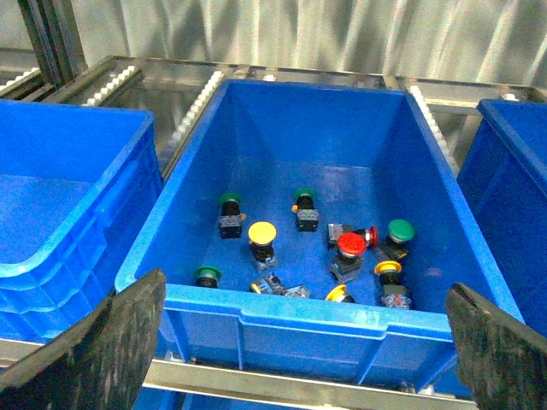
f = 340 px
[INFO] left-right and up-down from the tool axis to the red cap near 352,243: Right by 0.105 m / down by 0.214 m
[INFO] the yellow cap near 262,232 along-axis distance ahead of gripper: 0.338 m
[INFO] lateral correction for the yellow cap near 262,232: Left
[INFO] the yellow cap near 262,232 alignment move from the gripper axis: Left by 0.022 m / down by 0.209 m
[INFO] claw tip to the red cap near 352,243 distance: 0.397 m
